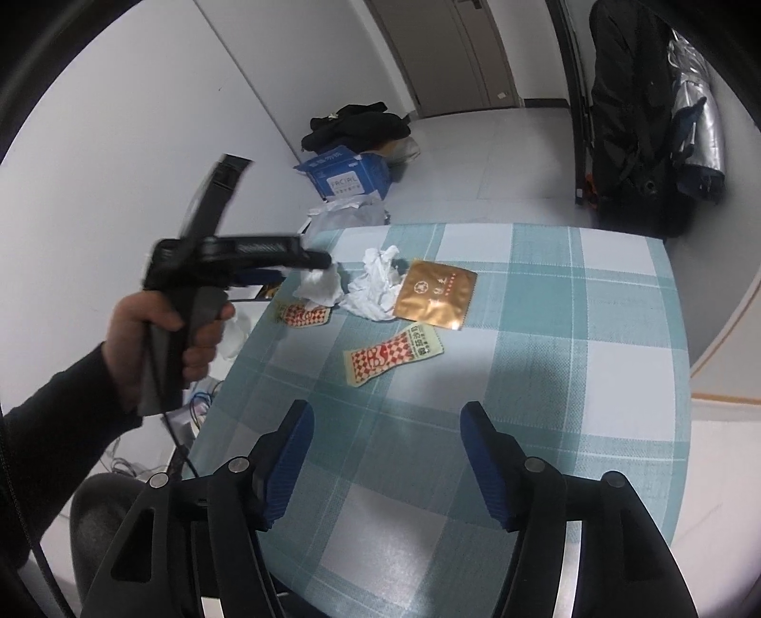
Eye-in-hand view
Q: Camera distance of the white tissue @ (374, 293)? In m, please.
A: Approx. 0.254 metres
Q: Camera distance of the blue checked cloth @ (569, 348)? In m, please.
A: Approx. 0.174 metres
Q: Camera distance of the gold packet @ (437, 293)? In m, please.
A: Approx. 0.238 metres
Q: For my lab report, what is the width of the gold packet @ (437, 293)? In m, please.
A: Approx. 0.058 metres
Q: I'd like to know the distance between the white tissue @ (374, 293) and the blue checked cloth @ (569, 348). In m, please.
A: Approx. 0.165 metres
